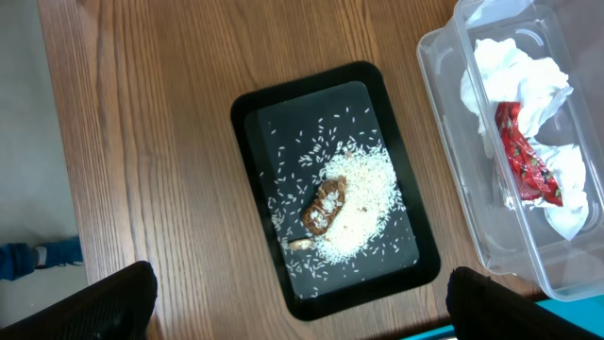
Input: Tell me if the black tray @ (281, 110) would slide into a 0.083m opening without touching the sides.
Output: Nope.
Input: Need to know how long the black tray @ (281, 110) is before moving on. Give it in m.
Output: Looks like 0.287m.
